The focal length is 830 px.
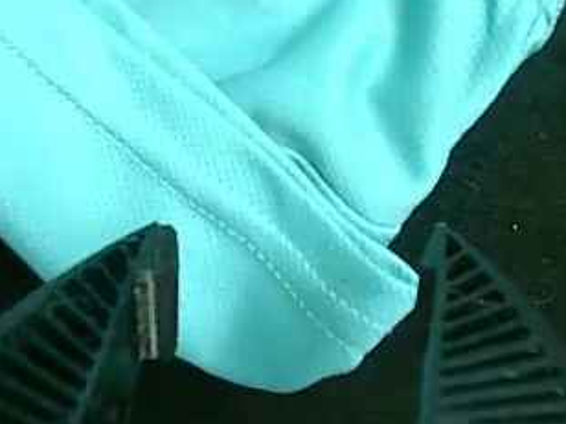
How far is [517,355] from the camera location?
101 millimetres

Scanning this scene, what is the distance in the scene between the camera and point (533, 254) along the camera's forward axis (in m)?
0.20

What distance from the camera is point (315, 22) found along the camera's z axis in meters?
0.16

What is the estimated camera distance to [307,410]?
217 mm

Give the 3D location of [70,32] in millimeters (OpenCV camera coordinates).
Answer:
(-40, -34, 152)

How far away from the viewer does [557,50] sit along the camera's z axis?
0.18m

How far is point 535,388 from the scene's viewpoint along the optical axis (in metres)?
0.10

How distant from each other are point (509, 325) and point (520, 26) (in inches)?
2.83

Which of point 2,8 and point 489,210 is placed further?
point 489,210

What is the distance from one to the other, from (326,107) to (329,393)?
0.283ft

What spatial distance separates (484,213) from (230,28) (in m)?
0.08

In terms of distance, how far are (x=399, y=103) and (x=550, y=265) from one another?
0.217 ft

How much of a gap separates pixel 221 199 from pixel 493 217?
0.07 m

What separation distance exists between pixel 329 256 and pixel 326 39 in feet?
0.14

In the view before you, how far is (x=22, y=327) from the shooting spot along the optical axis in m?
0.11

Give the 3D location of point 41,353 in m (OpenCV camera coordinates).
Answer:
(-0.030, 0.017, 0.103)

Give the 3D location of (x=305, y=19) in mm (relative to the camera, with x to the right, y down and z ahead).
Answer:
(5, -38, 161)

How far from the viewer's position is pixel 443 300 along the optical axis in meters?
0.11

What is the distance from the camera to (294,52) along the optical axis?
0.16 m
